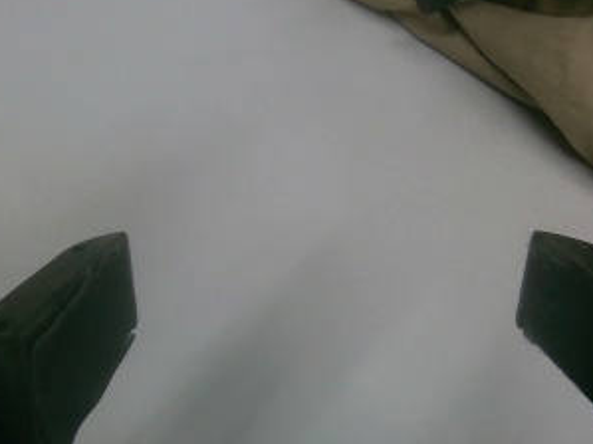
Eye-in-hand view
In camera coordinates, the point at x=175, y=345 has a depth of 150 mm.
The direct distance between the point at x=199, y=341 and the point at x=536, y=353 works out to 128 mm.
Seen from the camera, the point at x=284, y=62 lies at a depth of 249 mm.
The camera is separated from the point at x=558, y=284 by 81 mm.
